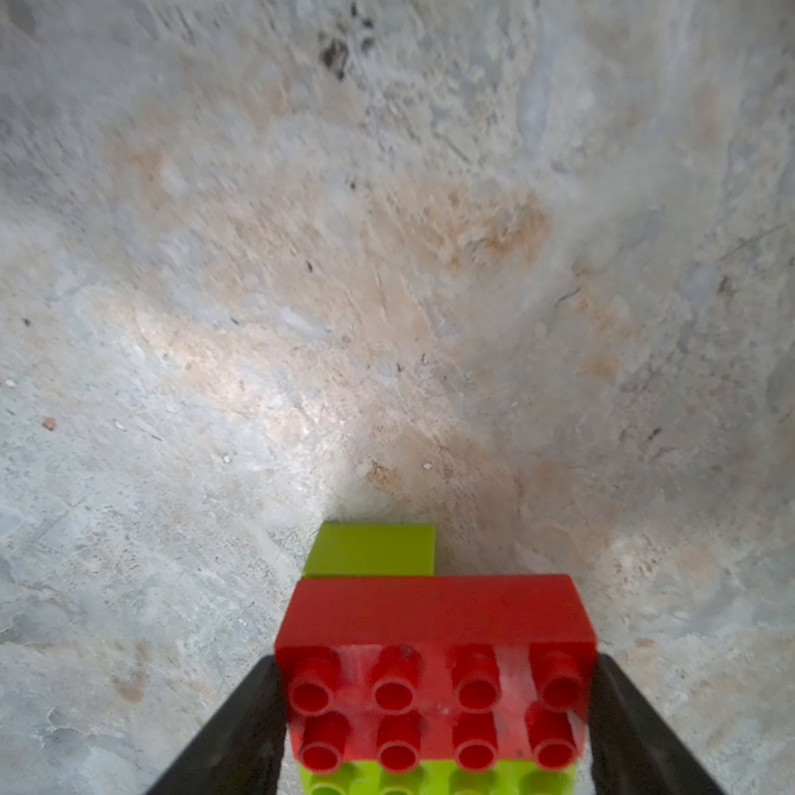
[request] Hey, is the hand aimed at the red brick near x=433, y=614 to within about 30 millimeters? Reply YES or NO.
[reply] YES.
